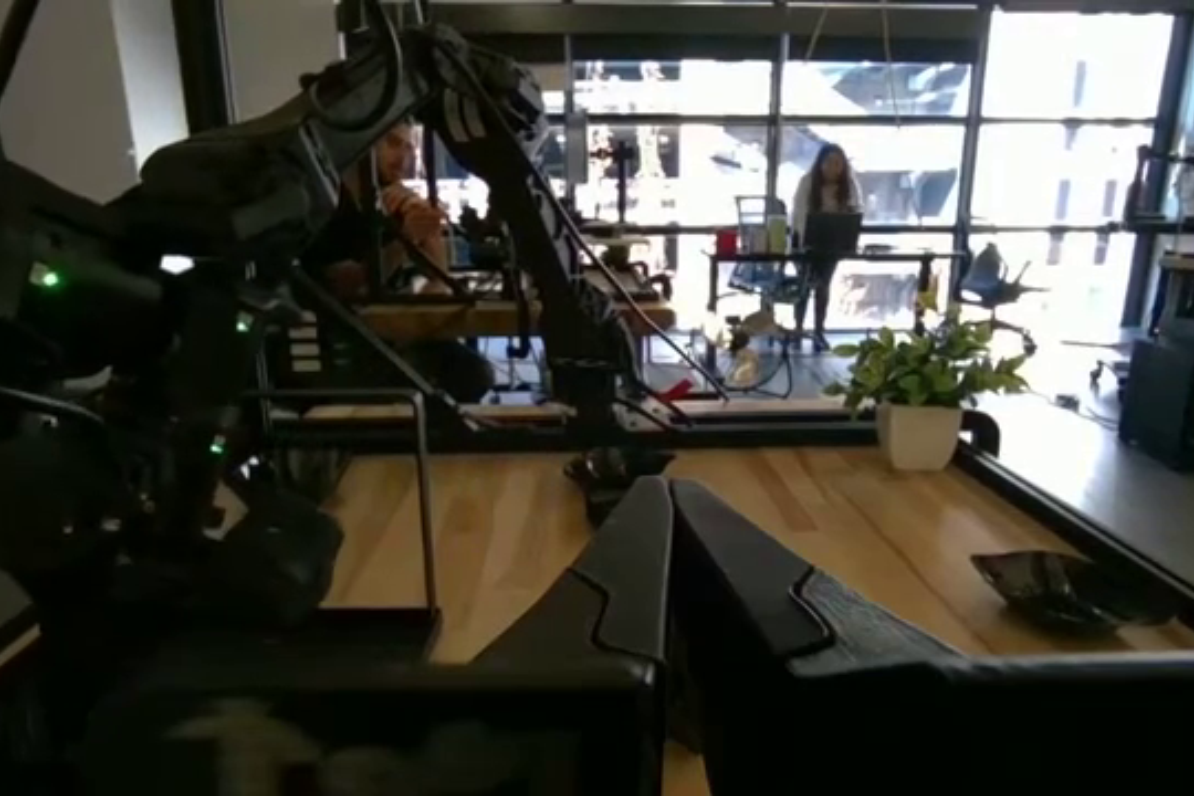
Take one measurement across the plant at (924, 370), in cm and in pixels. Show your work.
True span ≈ 7.0 cm
Edges: (924, 333), (925, 406)
Span in pixels = sqrt((925 - 924)^2 + (406 - 333)^2) = 73 px
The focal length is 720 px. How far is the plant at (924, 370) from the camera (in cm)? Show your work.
Depth = focal length * true span / span in pixels = 720 * 7.0 / 73 = 69.0 cm
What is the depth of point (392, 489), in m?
0.67
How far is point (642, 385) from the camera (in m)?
0.80
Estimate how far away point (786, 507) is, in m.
0.63
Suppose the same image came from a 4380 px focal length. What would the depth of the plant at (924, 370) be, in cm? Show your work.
Depth = focal length * true span / span in pixels = 4380 * 7.0 / 73 = 420.0 cm
